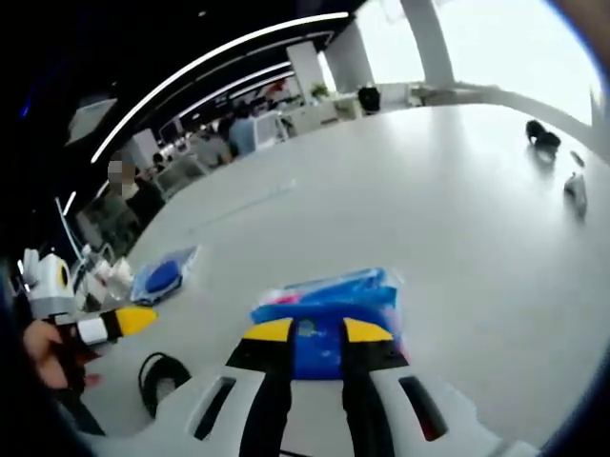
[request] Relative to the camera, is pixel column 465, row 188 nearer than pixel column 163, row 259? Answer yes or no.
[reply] yes
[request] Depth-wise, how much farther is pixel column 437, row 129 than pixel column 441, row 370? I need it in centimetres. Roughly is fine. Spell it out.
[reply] forty centimetres
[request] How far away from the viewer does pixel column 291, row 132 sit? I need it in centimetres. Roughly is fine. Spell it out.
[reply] two hundred eighty-five centimetres
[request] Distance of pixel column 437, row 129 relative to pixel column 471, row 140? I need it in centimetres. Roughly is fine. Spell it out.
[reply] fourteen centimetres
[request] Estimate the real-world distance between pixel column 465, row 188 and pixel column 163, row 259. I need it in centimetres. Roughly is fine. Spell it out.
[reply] sixty-three centimetres
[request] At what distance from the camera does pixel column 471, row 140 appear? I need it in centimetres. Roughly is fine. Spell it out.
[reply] forty centimetres
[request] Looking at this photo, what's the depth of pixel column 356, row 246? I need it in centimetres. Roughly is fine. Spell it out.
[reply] twenty-six centimetres
